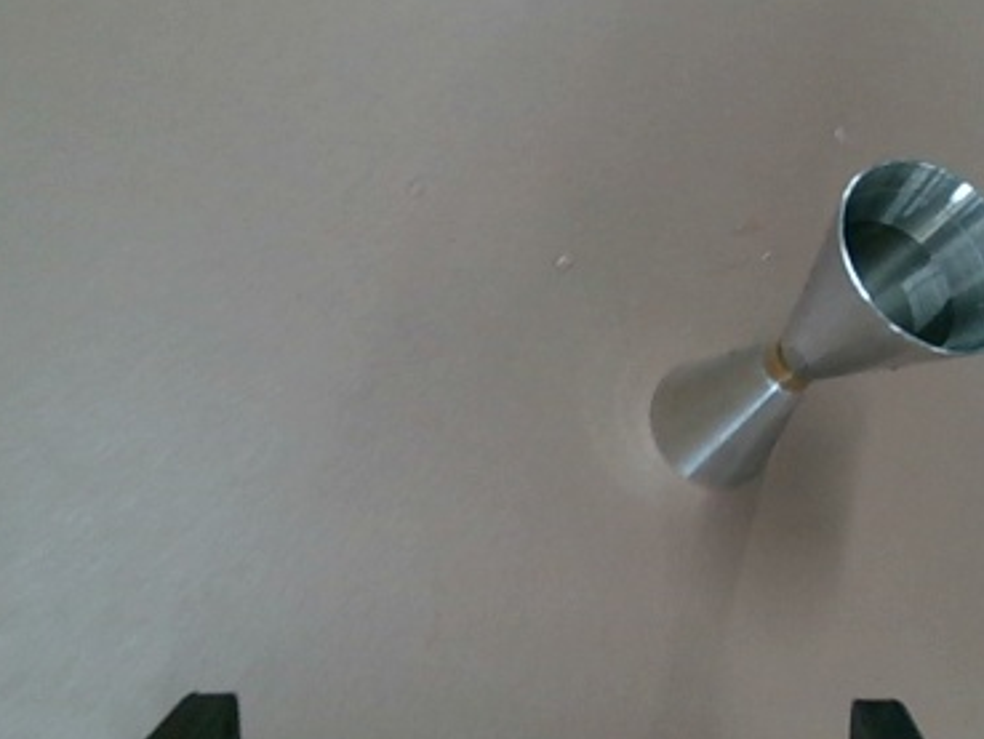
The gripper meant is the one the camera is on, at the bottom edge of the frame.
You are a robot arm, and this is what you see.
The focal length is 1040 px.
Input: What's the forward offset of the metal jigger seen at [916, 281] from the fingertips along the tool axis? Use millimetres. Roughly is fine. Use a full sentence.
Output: The gripper's remaining advance to be level with the metal jigger is 88 millimeters.
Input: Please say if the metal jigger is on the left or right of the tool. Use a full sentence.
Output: In the photo, the metal jigger is found to the right of the gripper.
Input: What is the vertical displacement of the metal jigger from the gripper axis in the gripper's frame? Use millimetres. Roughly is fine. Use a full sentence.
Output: The TCP, moving up or down in the tool frame to center on the metal jigger, needs to go 65 millimeters up.
